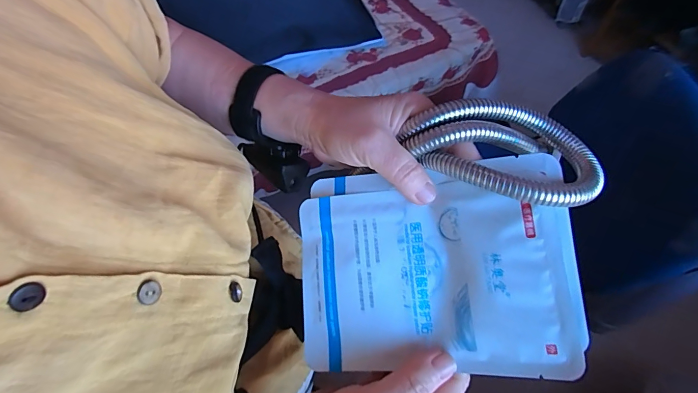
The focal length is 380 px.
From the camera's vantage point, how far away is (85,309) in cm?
17.0

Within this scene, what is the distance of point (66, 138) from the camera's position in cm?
17.6

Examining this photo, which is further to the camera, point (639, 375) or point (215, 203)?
point (639, 375)

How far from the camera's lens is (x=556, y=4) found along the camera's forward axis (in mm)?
1934

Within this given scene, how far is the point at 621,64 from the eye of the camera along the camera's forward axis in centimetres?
83.2

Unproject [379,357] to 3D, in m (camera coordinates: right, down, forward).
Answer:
(0.019, 0.106, 0.255)

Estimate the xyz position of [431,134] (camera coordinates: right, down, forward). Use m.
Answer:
(0.053, -0.040, 0.249)

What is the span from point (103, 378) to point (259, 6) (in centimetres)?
113.3

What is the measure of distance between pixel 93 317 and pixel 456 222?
208 mm

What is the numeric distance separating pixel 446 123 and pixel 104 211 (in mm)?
199

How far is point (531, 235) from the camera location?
9.19 inches

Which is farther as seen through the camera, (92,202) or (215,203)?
(215,203)

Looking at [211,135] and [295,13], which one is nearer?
[211,135]

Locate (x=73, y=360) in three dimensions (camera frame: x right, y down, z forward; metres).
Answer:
(-0.121, 0.072, 0.165)

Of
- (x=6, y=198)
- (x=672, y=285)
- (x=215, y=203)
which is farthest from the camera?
(x=672, y=285)

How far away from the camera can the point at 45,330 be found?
0.158 metres

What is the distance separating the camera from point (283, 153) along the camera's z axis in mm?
346

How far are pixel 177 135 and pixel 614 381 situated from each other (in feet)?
4.515

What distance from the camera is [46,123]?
6.66 inches

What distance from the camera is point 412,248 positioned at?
0.261 metres

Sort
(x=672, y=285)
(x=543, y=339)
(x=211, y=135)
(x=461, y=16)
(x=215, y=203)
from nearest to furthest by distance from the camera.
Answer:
(x=543, y=339) → (x=215, y=203) → (x=211, y=135) → (x=672, y=285) → (x=461, y=16)

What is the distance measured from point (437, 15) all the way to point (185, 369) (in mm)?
1440

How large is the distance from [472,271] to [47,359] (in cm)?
22.3
